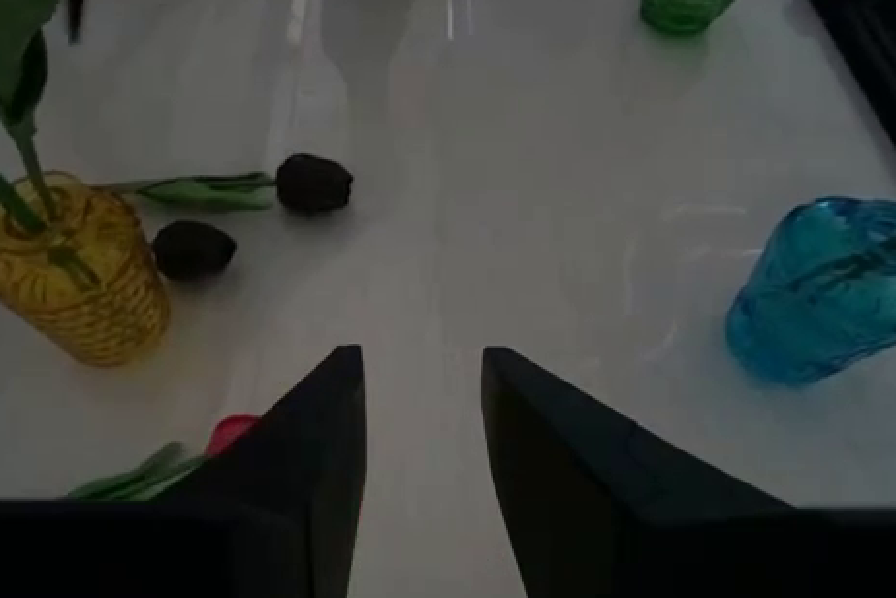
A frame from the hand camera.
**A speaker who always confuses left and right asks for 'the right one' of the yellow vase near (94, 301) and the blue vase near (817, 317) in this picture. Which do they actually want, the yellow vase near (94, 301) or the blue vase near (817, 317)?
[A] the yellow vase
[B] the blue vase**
[A]

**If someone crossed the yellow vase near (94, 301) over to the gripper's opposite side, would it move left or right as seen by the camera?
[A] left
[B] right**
[B]

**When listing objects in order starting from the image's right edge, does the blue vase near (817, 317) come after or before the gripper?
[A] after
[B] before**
[B]

